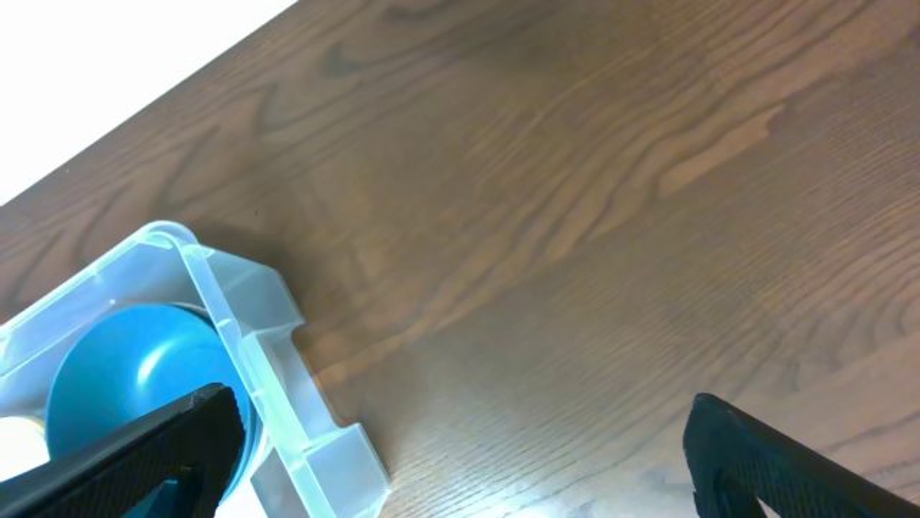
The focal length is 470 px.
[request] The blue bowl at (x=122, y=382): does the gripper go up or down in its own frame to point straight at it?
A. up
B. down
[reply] B. down
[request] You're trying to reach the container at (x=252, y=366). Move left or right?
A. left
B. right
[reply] A. left
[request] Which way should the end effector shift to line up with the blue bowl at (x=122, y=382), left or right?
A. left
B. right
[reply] A. left
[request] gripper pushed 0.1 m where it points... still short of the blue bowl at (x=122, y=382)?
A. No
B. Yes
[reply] B. Yes
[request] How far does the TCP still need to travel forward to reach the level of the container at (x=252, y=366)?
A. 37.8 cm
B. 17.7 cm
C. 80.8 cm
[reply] B. 17.7 cm
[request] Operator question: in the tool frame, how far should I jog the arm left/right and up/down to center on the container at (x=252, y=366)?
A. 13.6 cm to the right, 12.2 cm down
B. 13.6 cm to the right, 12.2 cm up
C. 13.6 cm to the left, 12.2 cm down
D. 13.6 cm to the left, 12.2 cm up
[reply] C. 13.6 cm to the left, 12.2 cm down
